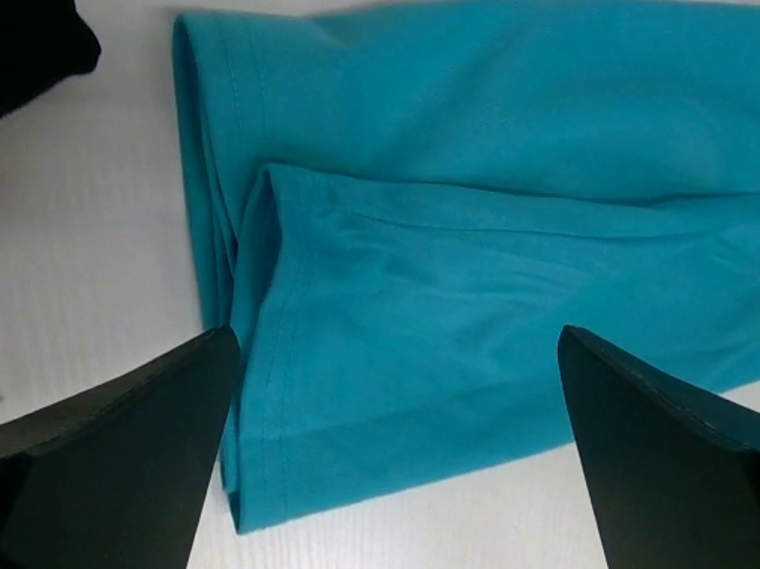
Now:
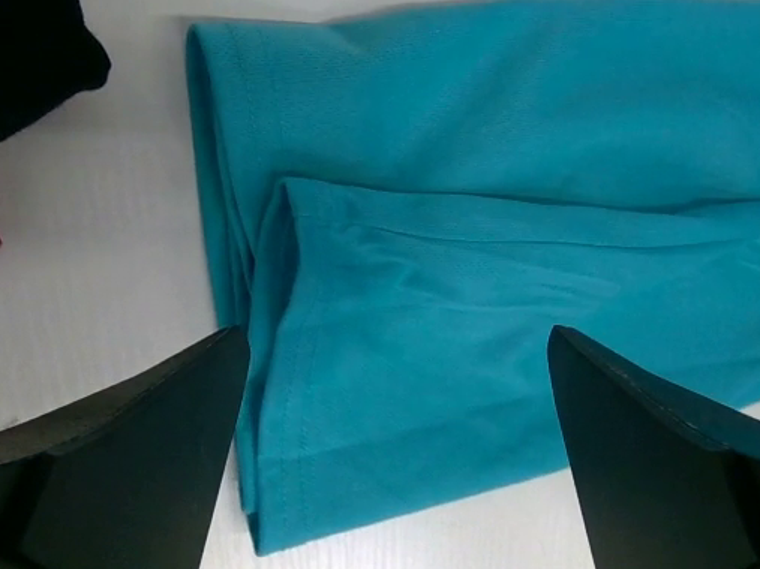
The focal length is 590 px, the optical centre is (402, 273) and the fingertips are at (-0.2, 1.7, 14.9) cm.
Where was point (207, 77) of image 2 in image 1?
[194, 65]
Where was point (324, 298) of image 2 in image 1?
[305, 282]
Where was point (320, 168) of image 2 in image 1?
[302, 155]
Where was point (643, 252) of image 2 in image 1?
[614, 243]
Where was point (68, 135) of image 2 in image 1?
[56, 118]
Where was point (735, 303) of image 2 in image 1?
[702, 294]
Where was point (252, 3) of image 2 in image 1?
out of view
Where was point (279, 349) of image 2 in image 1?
[261, 330]
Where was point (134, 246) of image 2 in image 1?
[120, 227]
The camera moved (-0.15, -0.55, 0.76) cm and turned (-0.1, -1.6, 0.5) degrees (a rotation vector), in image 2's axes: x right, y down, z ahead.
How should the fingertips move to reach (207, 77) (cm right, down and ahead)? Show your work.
Same point in image 1: (194, 65)
Lens distortion: small
Without the rotation = (194, 65) rotated by (0.1, 1.6, -0.5) degrees = (210, 68)
Disparity in y = 68 - 77 = -9 px, too small to triangulate
Depth by eye ≈ 16.8 cm
Right of the camera = (x - centre x) * depth / focal length = (207 - 402) * 16.8 / 590 = -5.6 cm
Down from the camera = (y - centre y) * depth / focal length = (77 - 273) * 16.8 / 590 = -5.6 cm
From the fingertips = (right, down, depth) - fingertips = (-5.6, -5.6, 16.8) - (-0.2, 1.7, 14.9) = (-5.4, -7.3, 1.9) cm
Is that point where the fingertips would close? no
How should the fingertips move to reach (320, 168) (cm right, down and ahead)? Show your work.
Same point in image 1: (302, 155)
Lens distortion: small
Without the rotation = (302, 155) rotated by (0.1, 1.6, -0.5) degrees = (318, 155)
Disparity in y = 155 - 168 = -13 px
Pixels from centre = 155 - 273 = -118 px
Depth = (focal length * move down - pixels from centre * move ahead) / disparity = (590 * (-0.55) - (-118) * 0.76) / (-13) = (-324.5 - (-89.68)) / (-13) = -234.82 / (-13) = 18.1 cm
Right of the camera = (x - centre x) * depth / focal length = (320 - 402) * 18.1 / 590 = -2.5 cm
Down from the camera = (y - centre y) * depth / focal length = (168 - 273) * 18.1 / 590 = -3.2 cm
From the fingertips = (right, down, depth) - fingertips = (-2.5, -3.2, 18.1) - (-0.2, 1.7, 14.9) = (-2.3, -4.9, 3.2) cm
Is that point where the fingertips would close? no
